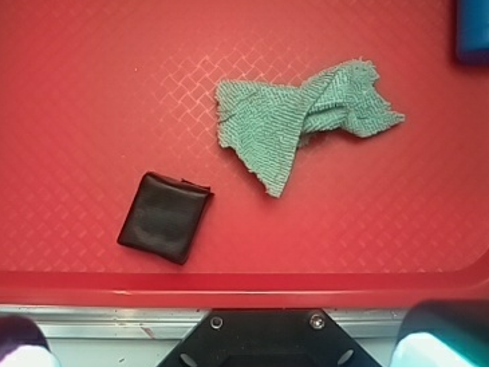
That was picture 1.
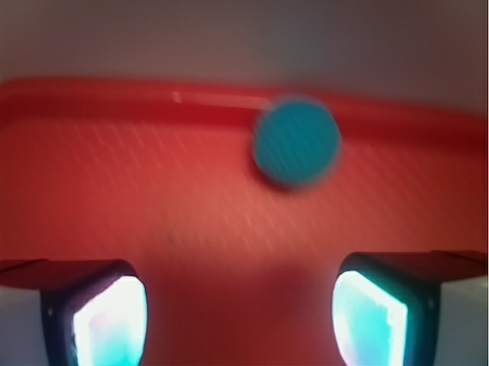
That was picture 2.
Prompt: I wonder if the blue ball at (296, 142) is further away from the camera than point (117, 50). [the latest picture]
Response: no

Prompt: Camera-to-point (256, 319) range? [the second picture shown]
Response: 5.1 inches

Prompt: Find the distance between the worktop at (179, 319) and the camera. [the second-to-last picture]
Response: 11.0 inches

